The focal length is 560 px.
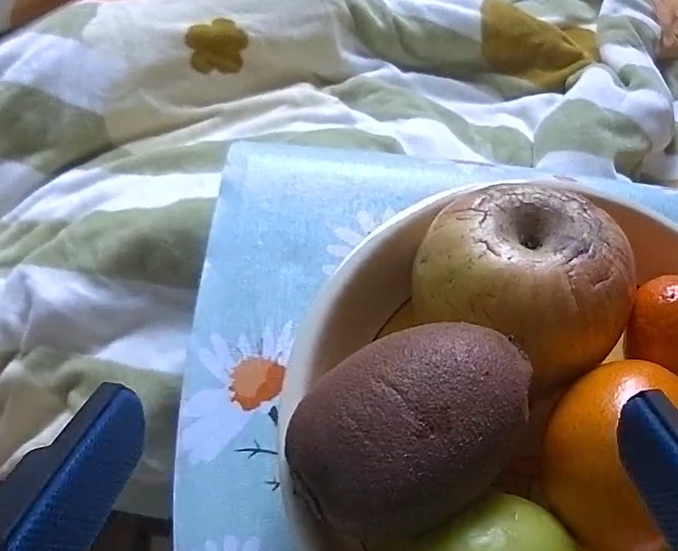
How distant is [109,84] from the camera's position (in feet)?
1.614

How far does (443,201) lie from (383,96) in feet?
1.232

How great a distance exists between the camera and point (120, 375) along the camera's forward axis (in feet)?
1.169

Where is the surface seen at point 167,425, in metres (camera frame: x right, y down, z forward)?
(-0.113, 0.099, 0.348)

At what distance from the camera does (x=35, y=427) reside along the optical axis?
1.184 feet

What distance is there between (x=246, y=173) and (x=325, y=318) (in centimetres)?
10.3

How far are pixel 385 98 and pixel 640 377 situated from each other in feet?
1.494

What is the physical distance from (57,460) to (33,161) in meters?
0.473

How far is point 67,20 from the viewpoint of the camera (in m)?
0.501

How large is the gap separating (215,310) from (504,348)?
0.376 feet

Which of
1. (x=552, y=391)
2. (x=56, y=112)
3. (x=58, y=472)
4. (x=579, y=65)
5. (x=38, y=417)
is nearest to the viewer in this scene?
(x=58, y=472)

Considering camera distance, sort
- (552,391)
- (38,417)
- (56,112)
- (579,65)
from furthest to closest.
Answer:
(579,65), (56,112), (38,417), (552,391)

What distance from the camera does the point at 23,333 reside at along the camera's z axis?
373 mm

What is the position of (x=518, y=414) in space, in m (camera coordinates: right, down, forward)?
(0.043, 0.034, 0.129)

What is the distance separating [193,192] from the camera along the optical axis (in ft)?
1.400

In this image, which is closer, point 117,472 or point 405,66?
point 117,472

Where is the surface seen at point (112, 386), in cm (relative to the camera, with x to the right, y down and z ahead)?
(-4.7, 2.3, 10.8)

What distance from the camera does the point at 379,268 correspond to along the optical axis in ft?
0.620

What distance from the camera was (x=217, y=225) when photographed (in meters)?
0.230

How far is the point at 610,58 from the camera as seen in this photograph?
22.70 inches

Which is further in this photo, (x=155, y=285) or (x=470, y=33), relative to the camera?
(x=470, y=33)

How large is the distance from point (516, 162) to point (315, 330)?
1.313 ft
